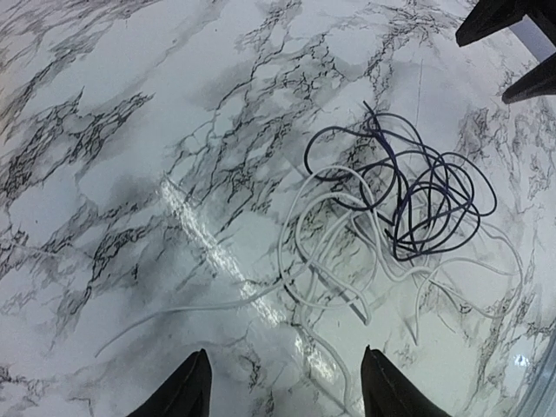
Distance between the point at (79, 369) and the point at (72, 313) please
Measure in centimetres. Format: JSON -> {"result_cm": 3.3}
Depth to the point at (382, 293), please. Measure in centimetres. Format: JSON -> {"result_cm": 16.6}
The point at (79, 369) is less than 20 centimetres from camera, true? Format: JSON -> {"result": true}
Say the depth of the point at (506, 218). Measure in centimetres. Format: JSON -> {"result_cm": 20.5}
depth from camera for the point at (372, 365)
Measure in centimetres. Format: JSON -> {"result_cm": 8.2}
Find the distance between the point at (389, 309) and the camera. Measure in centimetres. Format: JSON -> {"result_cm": 16.5}
